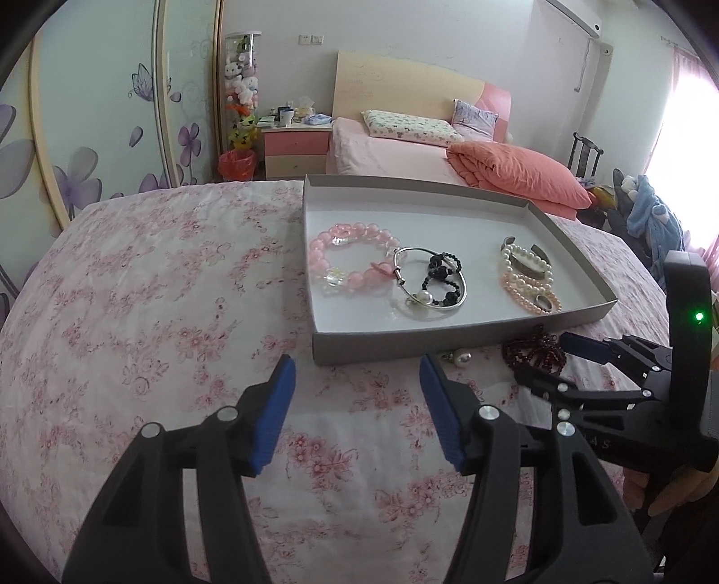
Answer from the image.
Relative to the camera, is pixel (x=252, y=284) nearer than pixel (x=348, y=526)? Nope
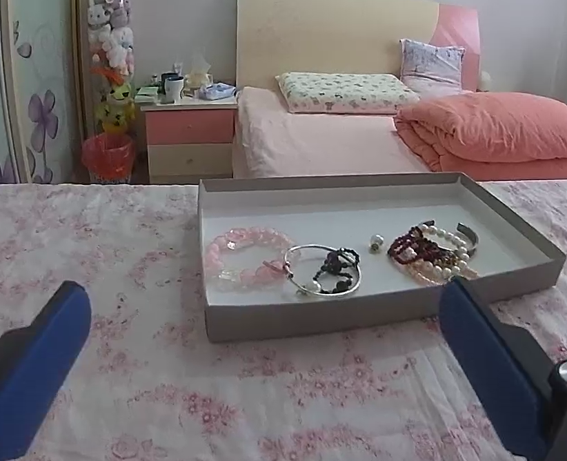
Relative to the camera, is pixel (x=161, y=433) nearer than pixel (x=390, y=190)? Yep
